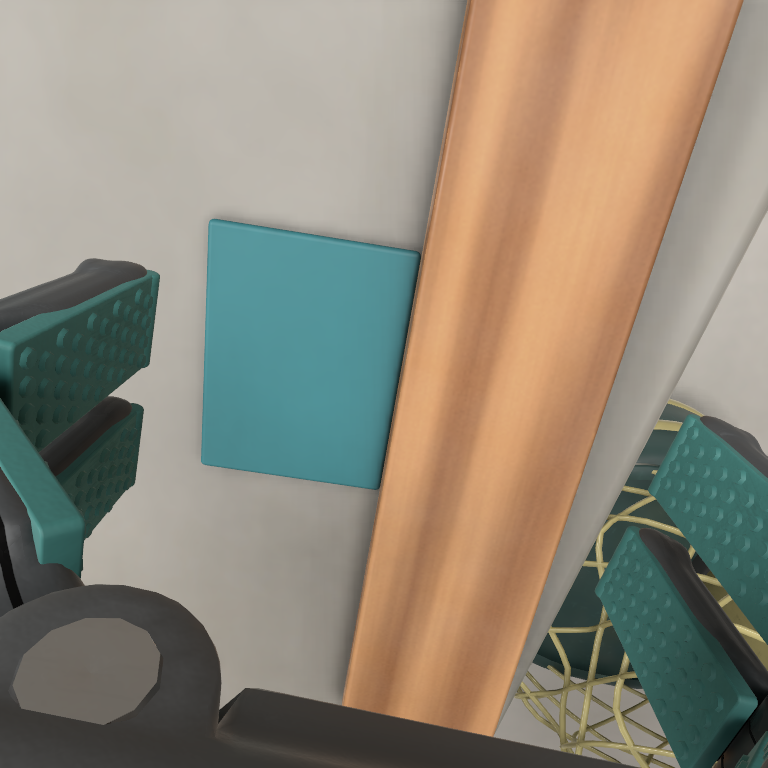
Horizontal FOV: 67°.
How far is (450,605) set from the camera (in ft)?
0.97

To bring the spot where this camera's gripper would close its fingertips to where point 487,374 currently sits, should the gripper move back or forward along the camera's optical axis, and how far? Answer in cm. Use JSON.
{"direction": "forward", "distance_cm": 11.7}

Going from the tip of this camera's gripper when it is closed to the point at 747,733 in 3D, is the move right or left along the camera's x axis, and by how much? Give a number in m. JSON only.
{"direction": "right", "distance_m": 0.056}

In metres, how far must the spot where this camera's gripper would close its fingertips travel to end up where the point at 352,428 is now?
0.15

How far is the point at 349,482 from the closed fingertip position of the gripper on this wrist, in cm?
16.3

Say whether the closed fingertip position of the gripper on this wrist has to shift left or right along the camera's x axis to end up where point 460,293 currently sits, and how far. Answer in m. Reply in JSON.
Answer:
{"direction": "right", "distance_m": 0.027}

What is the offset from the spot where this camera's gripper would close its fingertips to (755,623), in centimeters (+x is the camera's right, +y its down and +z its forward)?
(5.6, 2.5, -3.5)

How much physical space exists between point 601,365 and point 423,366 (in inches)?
2.94

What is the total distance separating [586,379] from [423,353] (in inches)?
2.77

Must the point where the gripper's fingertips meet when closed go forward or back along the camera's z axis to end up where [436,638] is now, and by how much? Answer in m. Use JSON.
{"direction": "forward", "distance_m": 0.177}

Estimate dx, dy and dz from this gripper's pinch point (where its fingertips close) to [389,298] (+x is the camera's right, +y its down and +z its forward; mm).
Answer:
(-1, -51, 121)

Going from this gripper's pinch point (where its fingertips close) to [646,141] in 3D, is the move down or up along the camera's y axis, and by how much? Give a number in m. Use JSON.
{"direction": "up", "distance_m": 0.102}

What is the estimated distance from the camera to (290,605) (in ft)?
1.07

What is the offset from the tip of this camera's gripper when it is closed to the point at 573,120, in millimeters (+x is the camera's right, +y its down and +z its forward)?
(64, -108, 78)

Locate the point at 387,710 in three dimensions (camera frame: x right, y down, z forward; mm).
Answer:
(2, 185, 328)

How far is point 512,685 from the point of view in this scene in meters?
0.35

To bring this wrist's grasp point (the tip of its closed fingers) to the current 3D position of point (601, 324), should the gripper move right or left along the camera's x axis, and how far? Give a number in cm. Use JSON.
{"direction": "right", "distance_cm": 8.5}

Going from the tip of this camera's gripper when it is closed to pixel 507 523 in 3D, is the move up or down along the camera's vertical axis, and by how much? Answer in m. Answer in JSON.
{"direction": "down", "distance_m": 0.052}

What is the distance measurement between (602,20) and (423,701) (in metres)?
0.33

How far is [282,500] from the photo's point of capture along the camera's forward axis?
0.30 meters
